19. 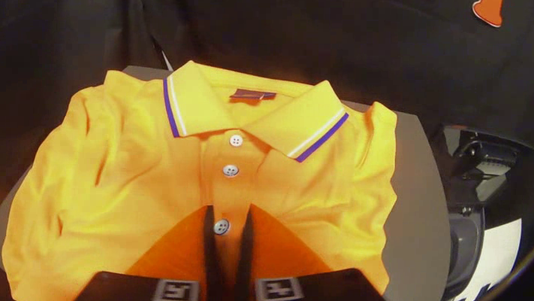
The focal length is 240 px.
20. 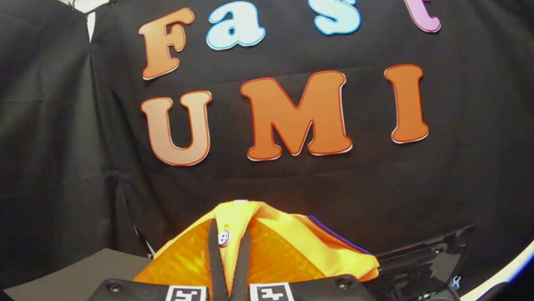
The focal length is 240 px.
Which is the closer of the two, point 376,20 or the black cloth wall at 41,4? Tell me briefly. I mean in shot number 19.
That's the black cloth wall at 41,4.
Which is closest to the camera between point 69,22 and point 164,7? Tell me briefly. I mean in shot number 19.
Point 69,22 is closest.
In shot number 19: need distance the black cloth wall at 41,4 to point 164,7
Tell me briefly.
That's roughly 45.3 cm.
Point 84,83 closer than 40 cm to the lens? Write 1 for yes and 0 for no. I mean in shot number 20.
0
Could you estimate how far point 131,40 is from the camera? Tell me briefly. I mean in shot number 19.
68.3 cm, roughly.
